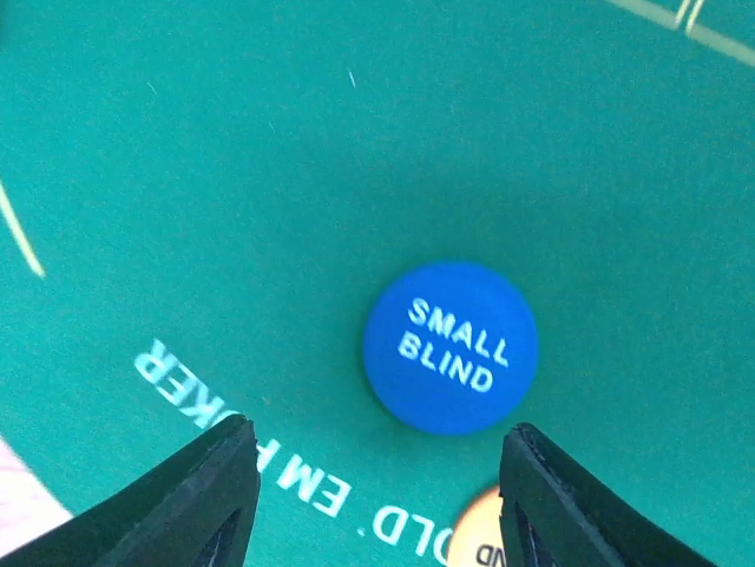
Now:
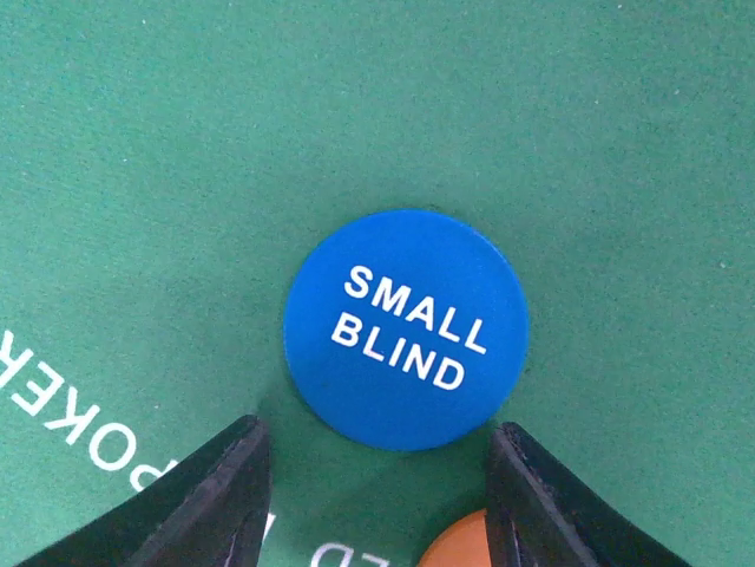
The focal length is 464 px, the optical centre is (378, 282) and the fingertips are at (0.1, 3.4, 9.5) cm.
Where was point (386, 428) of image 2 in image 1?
[436, 418]
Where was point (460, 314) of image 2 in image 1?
[490, 335]
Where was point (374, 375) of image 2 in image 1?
[428, 379]
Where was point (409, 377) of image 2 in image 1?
[454, 381]
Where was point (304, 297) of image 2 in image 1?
[379, 319]
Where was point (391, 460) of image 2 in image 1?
[437, 443]
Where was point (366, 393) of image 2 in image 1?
[422, 392]
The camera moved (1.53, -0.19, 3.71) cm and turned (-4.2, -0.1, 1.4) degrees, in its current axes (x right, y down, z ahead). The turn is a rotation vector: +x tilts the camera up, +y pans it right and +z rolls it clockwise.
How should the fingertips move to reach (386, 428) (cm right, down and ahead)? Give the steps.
In image 1: (436, 418)
Lens distortion: small
Without the rotation = (436, 418) rotated by (4.2, 0.1, -1.4) degrees = (439, 380)
Disparity in x = 439 - 386 = 53 px
Pixels from centre = 439 - 378 = 61 px
Depth = (focal length · move right - pixels from centre · move ahead) / disparity = (464 · 1.53 - 61 · 3.71) / 53 = (709.92 - 226.31) / 53 = 483.61 / 53 = 9.1 cm
Right of the camera = (x - centre x) · depth / focal length = (386 - 378) · 9.1 / 464 = 0.2 cm
Down from the camera = (y - centre y) · depth / focal length = (428 - 282) · 9.1 / 464 = 2.9 cm
From the fingertips = (right, down, depth) - fingertips = (0.2, 2.9, 9.1) - (0.1, 3.4, 9.5) = (0.1, -0.5, -0.4) cm
Is that point where the fingertips would close? yes
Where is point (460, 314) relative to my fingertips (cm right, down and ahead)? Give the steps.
In image 1: (490, 335)
Lens distortion: small
Without the rotation = (490, 335) rotated by (4.2, 0.1, -1.4) degrees = (491, 298)
Disparity in x = 491 - 460 = 31 px
Pixels from centre = 491 - 378 = 113 px
Depth = (focal length · move right - pixels from centre · move ahead) / disparity = (464 · 1.53 - 113 · 3.71) / 31 = (709.92 - 419.23) / 31 = 290.69 / 31 = 9.4 cm
Right of the camera = (x - centre x) · depth / focal length = (460 - 378) · 9.4 / 464 = 1.7 cm
Down from the camera = (y - centre y) · depth / focal length = (314 - 282) · 9.4 / 464 = 0.6 cm
From the fingertips = (right, down, depth) - fingertips = (1.7, 0.6, 9.4) - (0.1, 3.4, 9.5) = (1.6, -2.8, -0.1) cm
Is that point where the fingertips would close? no
